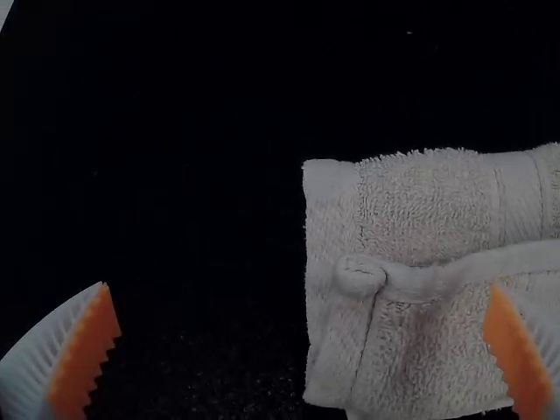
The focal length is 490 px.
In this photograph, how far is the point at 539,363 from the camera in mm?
83

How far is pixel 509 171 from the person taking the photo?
15.7 centimetres

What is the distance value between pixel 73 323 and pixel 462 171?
128mm

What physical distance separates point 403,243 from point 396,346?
33 mm

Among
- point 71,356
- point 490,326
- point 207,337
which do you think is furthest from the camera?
point 207,337

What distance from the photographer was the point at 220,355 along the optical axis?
0.188 m

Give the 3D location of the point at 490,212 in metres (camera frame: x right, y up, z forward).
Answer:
(0.062, 0.002, 0.152)

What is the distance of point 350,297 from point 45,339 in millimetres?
95

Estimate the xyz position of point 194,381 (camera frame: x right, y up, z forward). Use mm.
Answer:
(-46, -68, 186)

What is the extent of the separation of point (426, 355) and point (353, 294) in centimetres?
3.2

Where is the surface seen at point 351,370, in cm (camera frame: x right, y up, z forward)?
(1.5, -4.9, 14.9)

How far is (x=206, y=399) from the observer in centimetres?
18.3

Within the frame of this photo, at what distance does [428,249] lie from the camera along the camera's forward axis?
153 mm

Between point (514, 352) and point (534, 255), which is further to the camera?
point (534, 255)

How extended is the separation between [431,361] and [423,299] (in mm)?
21

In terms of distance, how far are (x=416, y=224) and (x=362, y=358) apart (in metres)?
0.047

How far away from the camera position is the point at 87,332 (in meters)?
0.094

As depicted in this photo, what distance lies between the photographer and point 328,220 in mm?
155

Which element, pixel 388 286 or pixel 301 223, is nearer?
pixel 388 286

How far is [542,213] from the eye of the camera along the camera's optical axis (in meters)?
0.151

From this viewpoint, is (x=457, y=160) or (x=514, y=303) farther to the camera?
(x=457, y=160)

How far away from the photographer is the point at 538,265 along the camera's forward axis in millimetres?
149

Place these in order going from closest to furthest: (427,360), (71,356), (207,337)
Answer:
(71,356) < (427,360) < (207,337)
